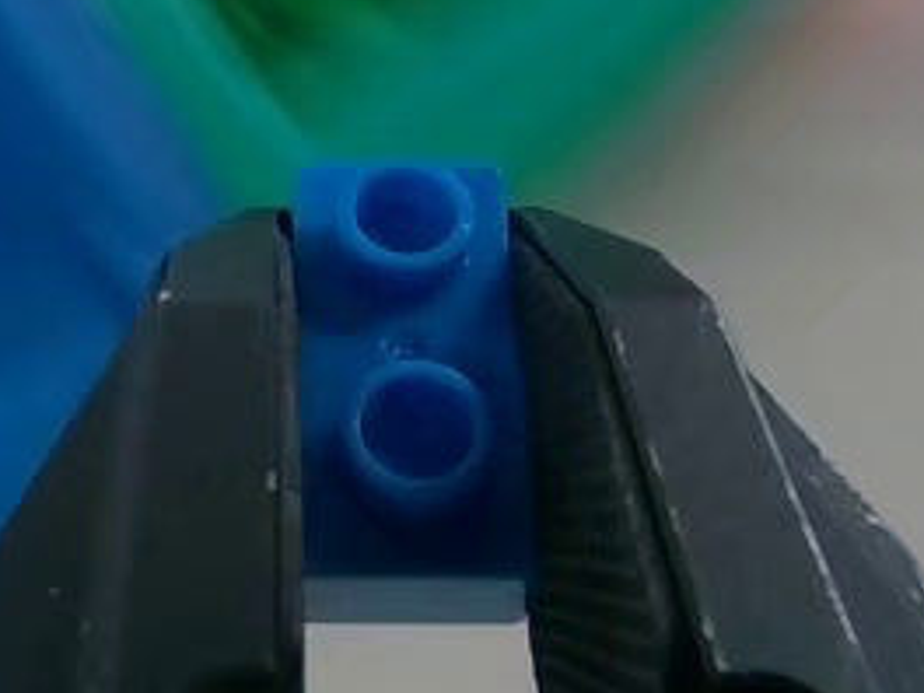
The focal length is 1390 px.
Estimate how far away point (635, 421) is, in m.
0.07
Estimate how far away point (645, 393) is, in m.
0.07
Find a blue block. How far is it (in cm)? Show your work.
Position in the image: (414, 404)
Edges: (404, 166), (422, 617)
Apparent size = sqrt((422 - 404)**2 + (617 - 166)**2) = 451 px
Physical size ~ 2.9 cm
Depth = focal length * physical size / apparent size = 1390 * 2.9 / 451 = 8.9 cm
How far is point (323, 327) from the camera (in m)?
0.09
